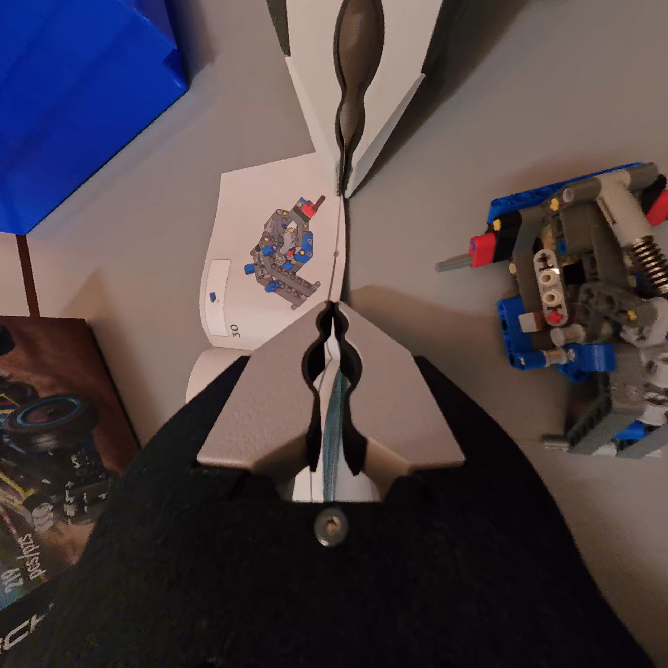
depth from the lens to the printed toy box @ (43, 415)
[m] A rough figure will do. 0.20 m
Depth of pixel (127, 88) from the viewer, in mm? 205 mm
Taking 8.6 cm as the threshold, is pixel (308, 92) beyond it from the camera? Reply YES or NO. YES
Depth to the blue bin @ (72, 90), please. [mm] 193 mm
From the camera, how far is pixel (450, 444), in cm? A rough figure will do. 7 cm
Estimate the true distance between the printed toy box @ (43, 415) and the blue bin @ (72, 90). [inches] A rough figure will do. 9 in
